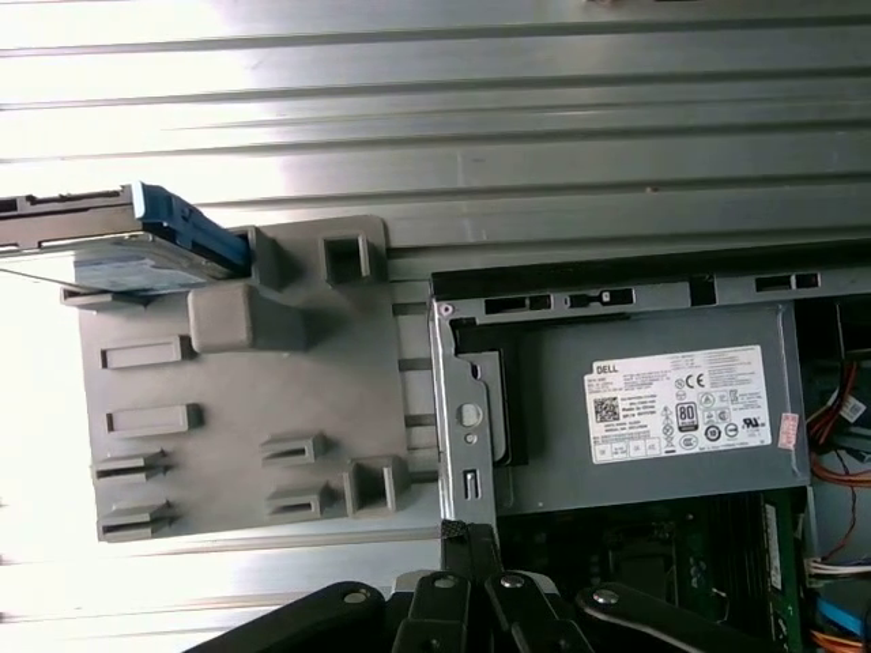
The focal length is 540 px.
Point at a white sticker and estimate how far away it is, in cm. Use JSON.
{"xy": [687, 402], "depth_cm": 22.6}
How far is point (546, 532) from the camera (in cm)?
35.8
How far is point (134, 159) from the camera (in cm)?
38.2
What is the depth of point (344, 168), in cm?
38.5
